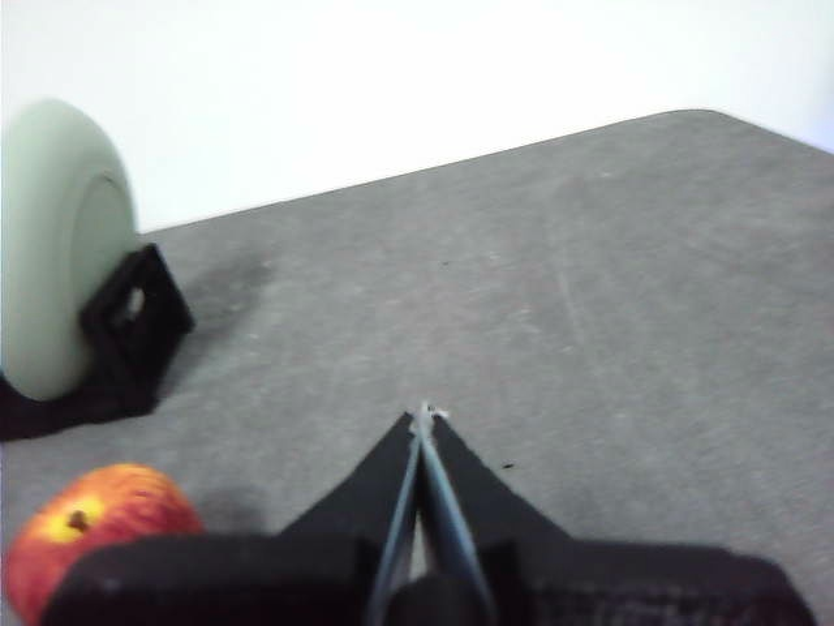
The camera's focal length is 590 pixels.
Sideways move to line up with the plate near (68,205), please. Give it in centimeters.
Left: 20.7cm

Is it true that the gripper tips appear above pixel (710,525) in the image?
Yes

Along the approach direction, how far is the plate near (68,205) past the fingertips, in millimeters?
225mm

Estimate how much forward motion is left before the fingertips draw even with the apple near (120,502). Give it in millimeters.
76mm

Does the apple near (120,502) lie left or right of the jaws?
Left

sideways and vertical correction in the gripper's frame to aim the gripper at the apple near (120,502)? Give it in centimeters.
Left: 12.2cm and down: 8.3cm

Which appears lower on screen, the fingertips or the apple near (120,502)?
The apple near (120,502)

